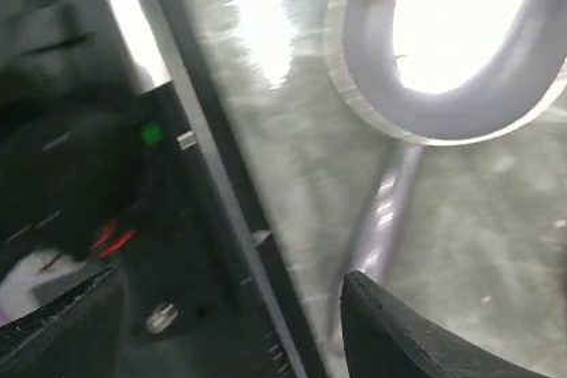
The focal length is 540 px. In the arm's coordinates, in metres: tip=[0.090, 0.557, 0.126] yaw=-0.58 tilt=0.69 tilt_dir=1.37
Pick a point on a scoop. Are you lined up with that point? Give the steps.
Scoop: at (466, 3)
Where the gripper would land if lowered straight down: (310, 201)
Error right in the image ≈ 0.061 m
Error up in the image ≈ 0.084 m
Image right, in the arm's axes = (cos(yaw), sin(yaw)) = (cos(-0.58), sin(-0.58)) = (0.836, -0.548)
Image up, in the arm's axes = (-sin(yaw), cos(yaw)) = (0.548, 0.836)
Move = error right × image right + error up × image up = 0.061 × (0.836, -0.548) + 0.084 × (0.548, 0.836) = (0.097, 0.037) m
Goal = tip + move = (0.090, 0.557) + (0.097, 0.037) = (0.187, 0.594) m
Distance to move = √(0.097² + 0.037²) = 0.104 m
Lined up (within 0.02 m)? 0.104 ≥ 0.02, so no
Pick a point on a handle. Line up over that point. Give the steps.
Handle: at (371, 252)
Where the gripper would land if lowered straight down: (310, 201)
Error right in the image ≈ 0.029 m
Error up in the image ≈ -0.023 m
Image right, in the arm's axes = (cos(yaw), sin(yaw)) = (cos(-0.58), sin(-0.58)) = (0.836, -0.548)
Image up, in the arm's axes = (-sin(yaw), cos(yaw)) = (0.548, 0.836)
Move = error right × image right + error up × image up = 0.029 × (0.836, -0.548) + (-0.023) × (0.548, 0.836) = (0.012, -0.035) m
Goal = tip + move = (0.090, 0.557) + (0.012, -0.035) = (0.102, 0.522) m
Distance to move = √(0.012² + (-0.035)²) = 0.037 m
Lined up to begin with (within 0.02 m)? 0.037 ≥ 0.02, so no
